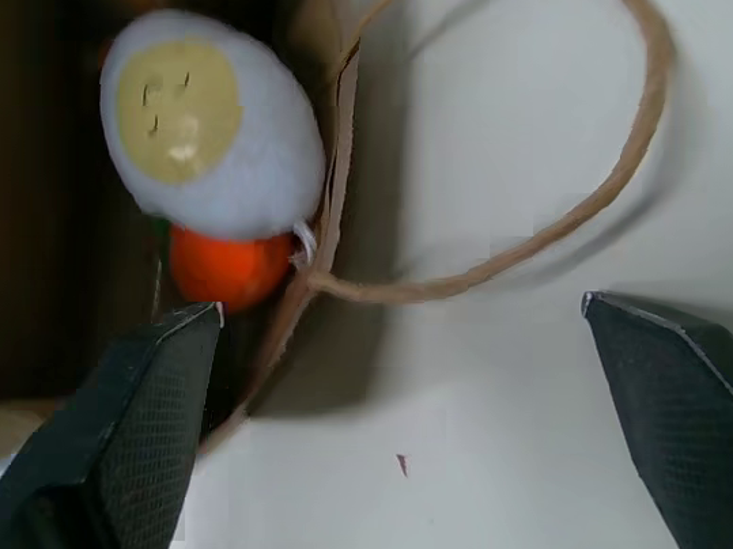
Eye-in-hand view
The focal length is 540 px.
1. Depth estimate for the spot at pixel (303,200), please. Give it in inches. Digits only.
5
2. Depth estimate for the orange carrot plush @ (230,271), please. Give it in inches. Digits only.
6
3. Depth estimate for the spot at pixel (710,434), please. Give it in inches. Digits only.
3
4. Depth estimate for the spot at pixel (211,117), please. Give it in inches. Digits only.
5
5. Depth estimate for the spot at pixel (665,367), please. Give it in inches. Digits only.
3
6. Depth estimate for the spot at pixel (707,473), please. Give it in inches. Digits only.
3
